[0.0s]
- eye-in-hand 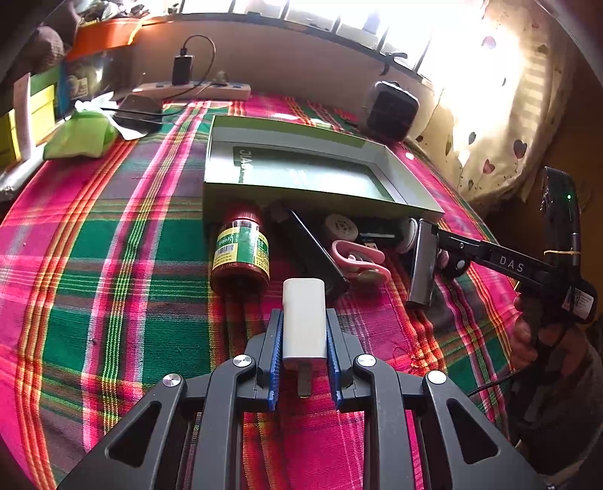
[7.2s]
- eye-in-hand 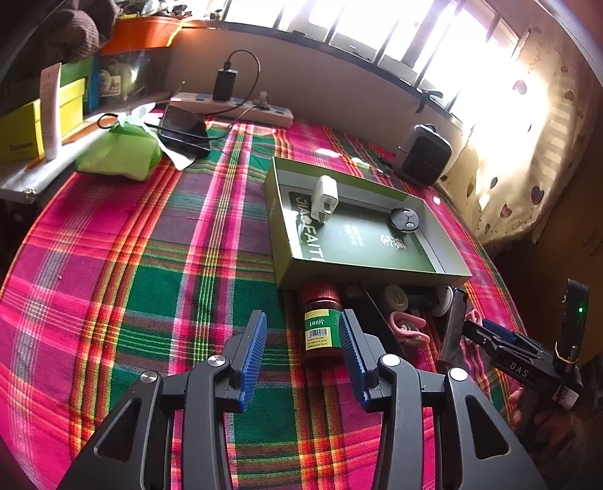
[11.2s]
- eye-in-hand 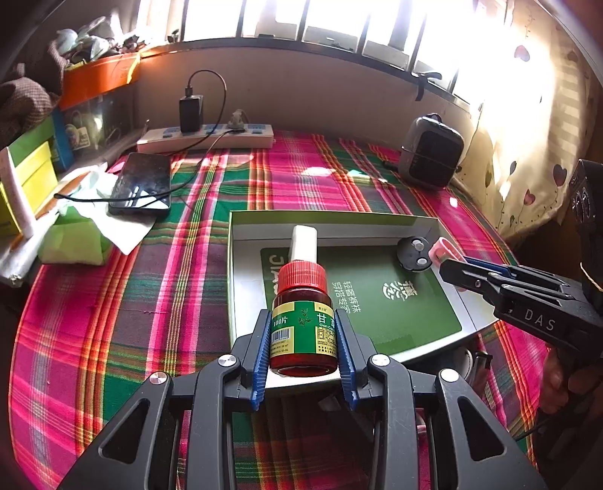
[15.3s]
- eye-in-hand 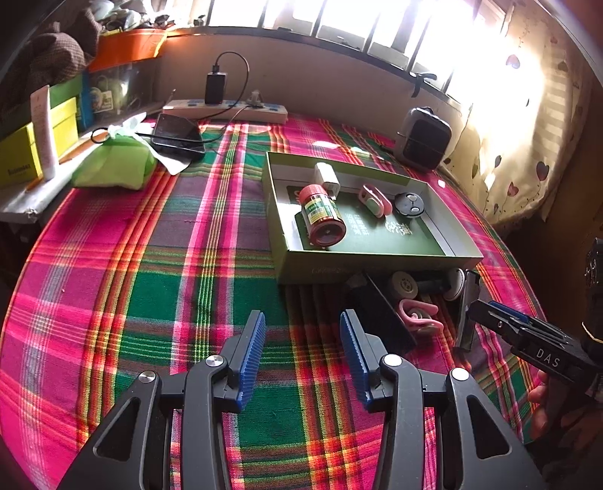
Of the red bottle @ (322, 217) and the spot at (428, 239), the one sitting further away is the spot at (428, 239).
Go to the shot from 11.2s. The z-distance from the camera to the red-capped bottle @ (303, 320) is 0.099 m.
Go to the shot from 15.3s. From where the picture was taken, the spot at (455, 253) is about 0.258 m away.
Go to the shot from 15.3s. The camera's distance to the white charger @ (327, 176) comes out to 0.225 m.
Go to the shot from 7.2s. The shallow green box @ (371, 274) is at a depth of 0.176 m.
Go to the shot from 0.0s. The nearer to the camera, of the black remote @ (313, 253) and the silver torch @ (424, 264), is the black remote.
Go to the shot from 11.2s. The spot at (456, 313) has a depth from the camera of 0.202 m.
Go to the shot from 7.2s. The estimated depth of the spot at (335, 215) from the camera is 0.261 m.
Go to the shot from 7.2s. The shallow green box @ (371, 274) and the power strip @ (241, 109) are 0.397 m apart.
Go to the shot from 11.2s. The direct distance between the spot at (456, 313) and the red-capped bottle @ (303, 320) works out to 0.197 m.
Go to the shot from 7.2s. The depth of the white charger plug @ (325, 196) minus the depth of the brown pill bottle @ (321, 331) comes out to 0.092 m.
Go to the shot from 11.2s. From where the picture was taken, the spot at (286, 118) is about 0.473 m away.
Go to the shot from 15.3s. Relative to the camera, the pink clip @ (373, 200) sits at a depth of 0.254 m.
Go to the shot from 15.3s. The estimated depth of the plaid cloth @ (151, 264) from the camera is 0.150 m.
